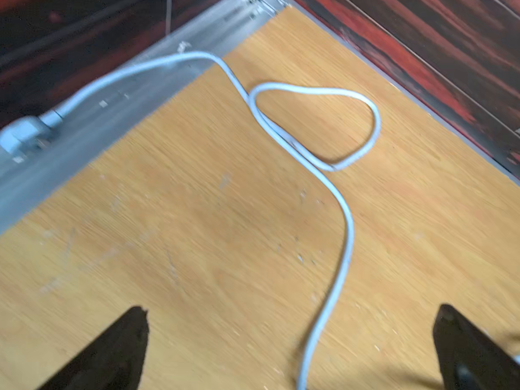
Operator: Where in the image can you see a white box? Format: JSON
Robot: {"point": null}
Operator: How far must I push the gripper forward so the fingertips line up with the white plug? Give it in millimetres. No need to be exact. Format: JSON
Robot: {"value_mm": 176}
